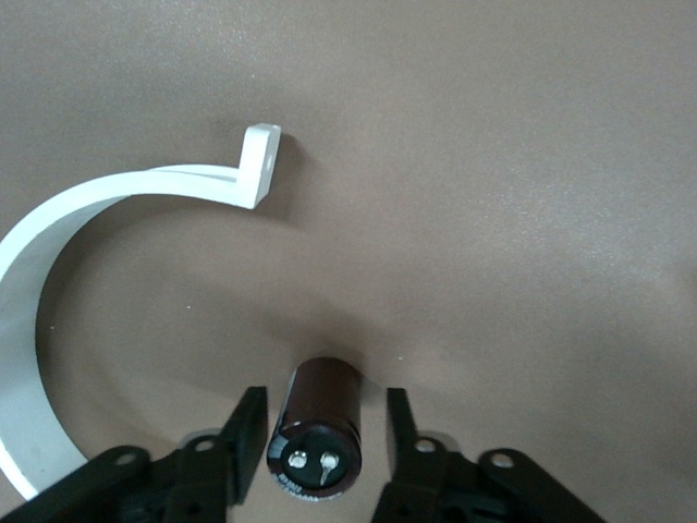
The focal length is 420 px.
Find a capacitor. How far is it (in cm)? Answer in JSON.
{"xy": [313, 454], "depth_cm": 12.4}
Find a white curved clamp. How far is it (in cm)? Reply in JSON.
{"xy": [39, 454], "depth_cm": 16.5}
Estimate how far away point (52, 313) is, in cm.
16.5
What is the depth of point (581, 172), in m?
0.149
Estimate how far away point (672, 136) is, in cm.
14.5
